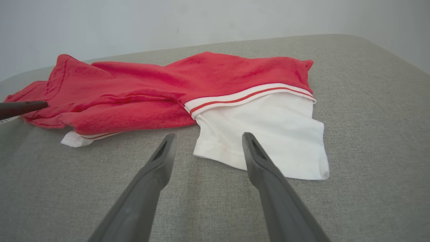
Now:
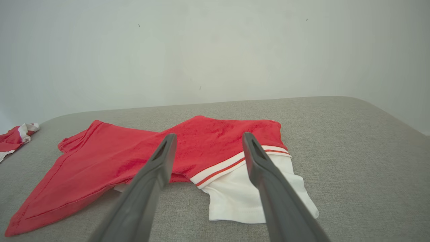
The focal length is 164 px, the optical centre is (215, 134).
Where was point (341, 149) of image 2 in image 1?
[339, 89]
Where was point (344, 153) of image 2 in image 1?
[343, 93]
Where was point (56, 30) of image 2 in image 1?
out of view
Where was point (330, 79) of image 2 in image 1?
[328, 15]
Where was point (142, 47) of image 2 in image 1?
out of view
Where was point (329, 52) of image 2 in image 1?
out of view
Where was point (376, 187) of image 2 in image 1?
[378, 130]
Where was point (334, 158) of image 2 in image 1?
[332, 99]
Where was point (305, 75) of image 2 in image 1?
[300, 9]
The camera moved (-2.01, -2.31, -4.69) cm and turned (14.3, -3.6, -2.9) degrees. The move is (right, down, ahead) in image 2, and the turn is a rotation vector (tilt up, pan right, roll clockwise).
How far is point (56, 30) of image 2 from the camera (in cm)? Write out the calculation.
Match in image 1: out of view, so can't triangulate
Estimated depth ≈ 61.5 cm
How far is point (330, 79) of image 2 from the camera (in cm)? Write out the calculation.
Match in image 1: (328, 15)
Lens distortion: too large to triangulate
Estimated depth ≈ 61.6 cm
